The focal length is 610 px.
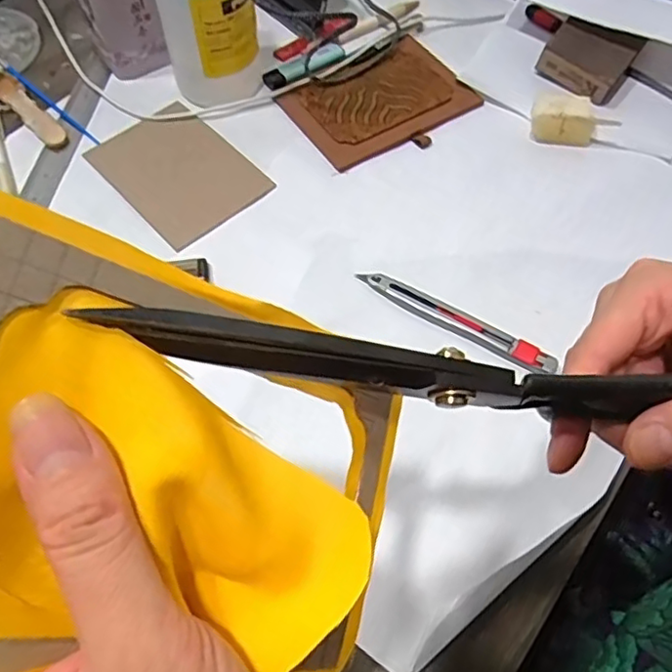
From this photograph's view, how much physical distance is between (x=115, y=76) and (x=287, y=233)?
248 millimetres

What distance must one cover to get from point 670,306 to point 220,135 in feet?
1.312

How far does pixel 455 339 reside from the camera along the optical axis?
1.401 feet

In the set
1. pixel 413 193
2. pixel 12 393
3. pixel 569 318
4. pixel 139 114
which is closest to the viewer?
pixel 12 393

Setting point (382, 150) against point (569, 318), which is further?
point (382, 150)

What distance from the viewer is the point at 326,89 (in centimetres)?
54.7

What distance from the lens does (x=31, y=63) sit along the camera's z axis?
1.908ft

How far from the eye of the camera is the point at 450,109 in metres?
0.537

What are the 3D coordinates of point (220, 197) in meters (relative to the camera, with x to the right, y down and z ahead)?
(-0.091, -0.109, 0.485)

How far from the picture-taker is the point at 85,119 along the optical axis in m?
0.539

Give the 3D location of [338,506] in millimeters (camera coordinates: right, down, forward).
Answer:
(1, 46, 166)

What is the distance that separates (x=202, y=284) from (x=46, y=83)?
0.502 metres

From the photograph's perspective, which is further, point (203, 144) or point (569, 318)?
point (203, 144)

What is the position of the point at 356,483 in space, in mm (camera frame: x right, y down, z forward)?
(7, 51, 211)

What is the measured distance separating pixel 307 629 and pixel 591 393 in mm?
122

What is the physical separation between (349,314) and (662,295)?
9.52 inches

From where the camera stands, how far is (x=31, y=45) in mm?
589

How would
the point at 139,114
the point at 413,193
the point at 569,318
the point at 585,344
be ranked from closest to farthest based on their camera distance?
the point at 585,344, the point at 569,318, the point at 413,193, the point at 139,114

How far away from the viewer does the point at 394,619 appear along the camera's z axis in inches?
13.21

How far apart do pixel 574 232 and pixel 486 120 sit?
134mm

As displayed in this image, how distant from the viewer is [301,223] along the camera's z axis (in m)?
0.476

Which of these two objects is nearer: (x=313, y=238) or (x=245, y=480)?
(x=245, y=480)

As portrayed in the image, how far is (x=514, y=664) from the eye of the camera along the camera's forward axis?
1.079 ft
